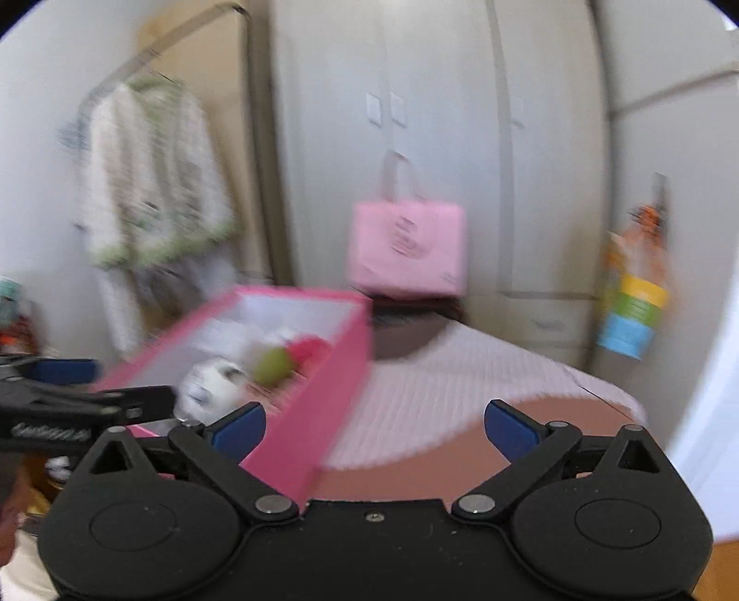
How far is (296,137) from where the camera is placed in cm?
95.7

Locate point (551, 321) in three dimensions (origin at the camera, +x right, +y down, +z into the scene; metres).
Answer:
(0.616, -0.014, 1.078)

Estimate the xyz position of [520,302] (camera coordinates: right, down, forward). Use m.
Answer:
(0.487, -0.079, 1.070)

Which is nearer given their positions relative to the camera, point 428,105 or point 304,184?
point 428,105

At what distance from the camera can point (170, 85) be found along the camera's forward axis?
80.9cm

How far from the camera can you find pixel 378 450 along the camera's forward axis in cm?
34.1

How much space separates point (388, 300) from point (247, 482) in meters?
0.968

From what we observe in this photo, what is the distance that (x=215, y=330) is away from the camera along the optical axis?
17.33 inches

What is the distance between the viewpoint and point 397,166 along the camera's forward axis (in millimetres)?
951

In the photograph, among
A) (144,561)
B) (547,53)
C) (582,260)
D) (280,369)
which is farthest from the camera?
(582,260)

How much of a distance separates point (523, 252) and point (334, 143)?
680 millimetres

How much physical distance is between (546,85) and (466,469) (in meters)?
1.048

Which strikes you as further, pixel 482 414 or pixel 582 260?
pixel 582 260

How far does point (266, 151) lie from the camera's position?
114.2cm

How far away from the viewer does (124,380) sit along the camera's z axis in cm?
29.2

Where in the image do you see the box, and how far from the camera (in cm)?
(314, 407), 30.6 cm

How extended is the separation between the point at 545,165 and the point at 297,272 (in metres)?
0.885

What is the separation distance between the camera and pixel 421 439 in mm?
352
